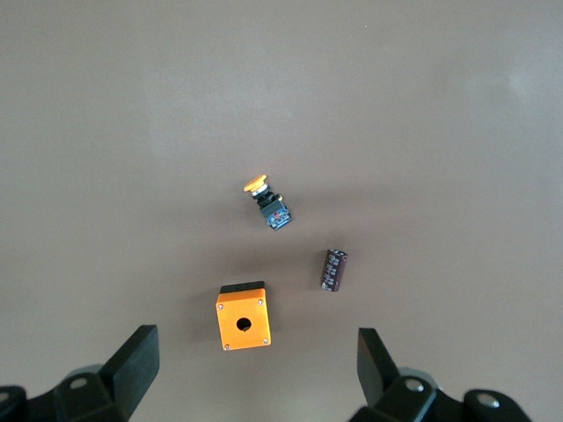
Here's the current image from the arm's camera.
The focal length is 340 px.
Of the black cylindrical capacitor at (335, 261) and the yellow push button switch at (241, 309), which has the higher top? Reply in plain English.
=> It's the yellow push button switch.
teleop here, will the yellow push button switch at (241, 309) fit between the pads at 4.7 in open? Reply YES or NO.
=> YES
